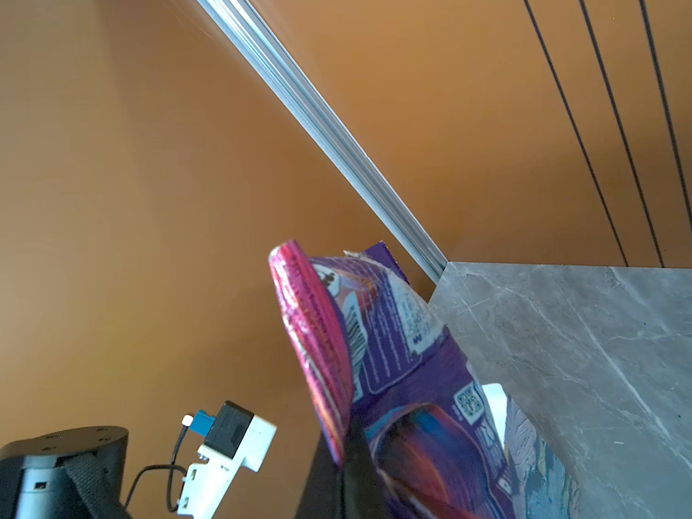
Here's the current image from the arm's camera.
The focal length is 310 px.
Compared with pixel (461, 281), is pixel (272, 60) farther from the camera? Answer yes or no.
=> No.
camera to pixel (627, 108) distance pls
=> From where the picture was taken, pixel (627, 108) is about 0.319 metres away.
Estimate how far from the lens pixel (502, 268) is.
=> From where the picture was taken, pixel (502, 268) is about 0.622 metres away.
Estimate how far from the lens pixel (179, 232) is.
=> Looking through the camera, pixel (179, 232) is about 0.452 metres away.
